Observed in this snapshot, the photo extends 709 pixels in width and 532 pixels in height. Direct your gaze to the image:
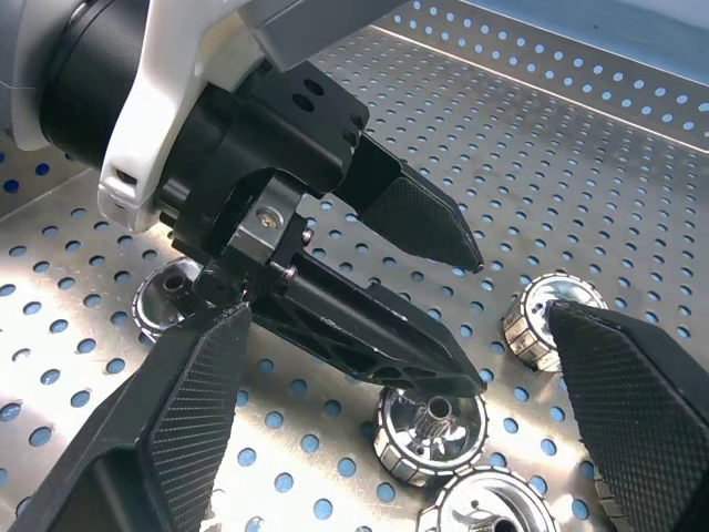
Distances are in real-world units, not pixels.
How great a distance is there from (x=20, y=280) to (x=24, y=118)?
0.109m

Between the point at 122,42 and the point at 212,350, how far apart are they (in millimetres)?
74

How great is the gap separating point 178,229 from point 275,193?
0.090 feet

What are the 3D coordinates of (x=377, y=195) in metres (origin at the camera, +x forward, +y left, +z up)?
(0.158, -0.010, 0.026)

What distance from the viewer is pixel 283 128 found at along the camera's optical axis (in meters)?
0.104

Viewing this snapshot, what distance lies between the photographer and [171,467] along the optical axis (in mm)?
63

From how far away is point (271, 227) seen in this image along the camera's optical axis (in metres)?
0.104

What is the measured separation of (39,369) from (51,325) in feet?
0.063

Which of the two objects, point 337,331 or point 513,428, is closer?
point 337,331

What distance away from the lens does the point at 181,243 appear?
11.8 centimetres

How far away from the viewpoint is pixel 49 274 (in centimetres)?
18.6

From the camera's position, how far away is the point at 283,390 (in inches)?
6.71

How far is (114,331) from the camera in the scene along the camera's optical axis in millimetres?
174

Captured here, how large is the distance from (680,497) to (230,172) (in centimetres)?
10.1

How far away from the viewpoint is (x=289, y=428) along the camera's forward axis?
162mm

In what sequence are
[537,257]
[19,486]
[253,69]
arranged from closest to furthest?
1. [253,69]
2. [19,486]
3. [537,257]

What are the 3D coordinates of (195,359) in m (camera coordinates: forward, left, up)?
(0.072, 0.025, -0.015)

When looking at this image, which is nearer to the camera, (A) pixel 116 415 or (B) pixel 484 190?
(A) pixel 116 415

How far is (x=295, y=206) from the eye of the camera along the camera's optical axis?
4.25 inches

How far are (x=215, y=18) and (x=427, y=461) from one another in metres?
0.136

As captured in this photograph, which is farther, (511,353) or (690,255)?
(690,255)

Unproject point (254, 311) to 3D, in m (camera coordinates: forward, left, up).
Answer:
(0.119, 0.026, -0.012)

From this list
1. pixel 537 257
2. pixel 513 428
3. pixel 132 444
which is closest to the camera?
pixel 132 444
